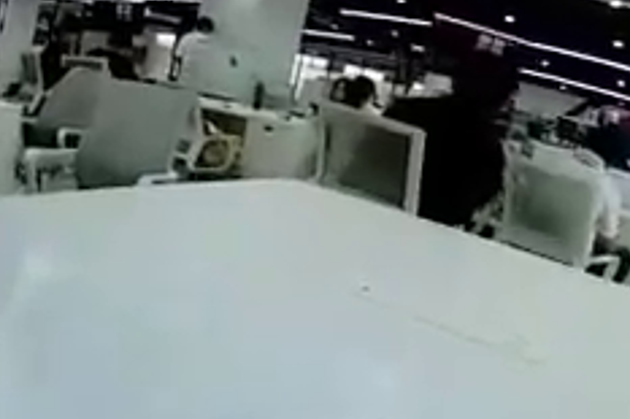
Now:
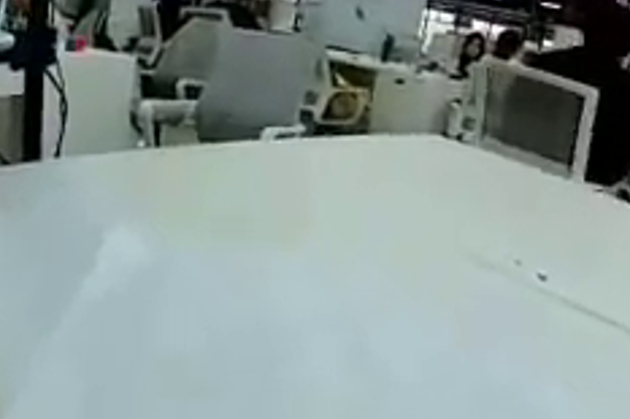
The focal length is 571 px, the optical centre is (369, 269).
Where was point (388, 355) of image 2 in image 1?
[240, 342]
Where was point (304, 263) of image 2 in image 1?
[177, 282]
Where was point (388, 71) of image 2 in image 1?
[257, 119]
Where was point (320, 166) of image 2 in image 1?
[190, 208]
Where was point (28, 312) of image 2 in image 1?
out of view
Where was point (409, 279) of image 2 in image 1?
[259, 293]
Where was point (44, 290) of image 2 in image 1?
out of view
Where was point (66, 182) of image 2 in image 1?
out of view
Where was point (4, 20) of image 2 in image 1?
out of view
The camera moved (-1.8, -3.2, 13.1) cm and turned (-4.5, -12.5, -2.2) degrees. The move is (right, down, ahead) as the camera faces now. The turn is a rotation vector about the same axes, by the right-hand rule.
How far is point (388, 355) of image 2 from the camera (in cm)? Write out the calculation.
Same point in image 1: (240, 342)
Lens distortion: small
With the camera's turn undone = (240, 342) rotated by (4.5, 12.5, 2.2) degrees = (365, 293)
Parallax in y = 293 - 355 = -62 px
Pixels from centre = 293 - 269 = 24 px
Depth = (focal length * move down - pixels from centre * move ahead) / parallax = (571 * (-3.2) - 24 * 13.1) / (-62) = (-1827.2 - 314.4) / (-62) = -2141.6 / (-62) = 34.5 cm
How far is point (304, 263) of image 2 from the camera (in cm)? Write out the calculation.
Same point in image 1: (177, 282)
Lens distortion: too large to triangulate
Estimated depth ~ 46.1 cm
